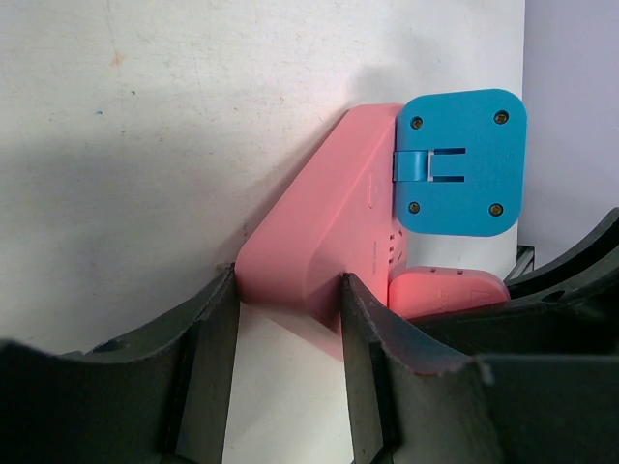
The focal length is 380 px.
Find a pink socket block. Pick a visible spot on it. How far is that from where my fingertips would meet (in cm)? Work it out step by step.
Where the fingertips would meet: pixel (293, 279), depth ~ 14.9 cm
Pink socket block: pixel (424, 290), depth ~ 18.7 cm
Ahead = object depth - fingertip depth = 18.7 - 14.9 = 3.8 cm
Right of the fingertips ~ 6.3 cm
Down from the fingertips ~ 1.0 cm
Total distance = sqrt(ahead**2 + right**2 + down**2) = sqrt(3.8**2 + 6.3**2 + 1.0**2) = 7.4 cm
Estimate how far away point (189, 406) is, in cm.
8.3
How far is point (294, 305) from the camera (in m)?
0.13
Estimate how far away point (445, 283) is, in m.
0.18
